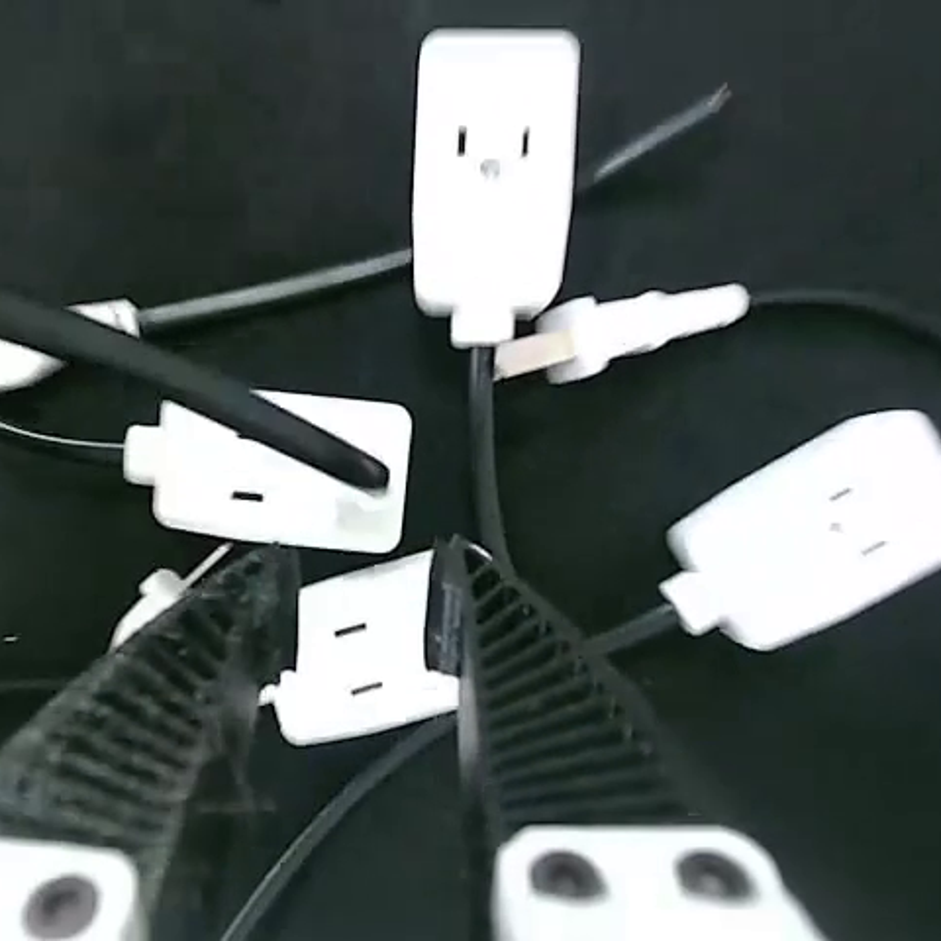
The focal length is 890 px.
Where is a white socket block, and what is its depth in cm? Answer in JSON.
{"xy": [357, 659], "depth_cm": 17.0}
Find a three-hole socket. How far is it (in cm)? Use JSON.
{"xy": [493, 169], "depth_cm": 16.9}
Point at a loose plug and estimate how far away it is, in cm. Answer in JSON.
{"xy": [618, 326], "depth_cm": 17.2}
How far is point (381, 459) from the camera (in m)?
0.171
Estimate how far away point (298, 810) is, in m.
0.190
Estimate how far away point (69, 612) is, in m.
0.192
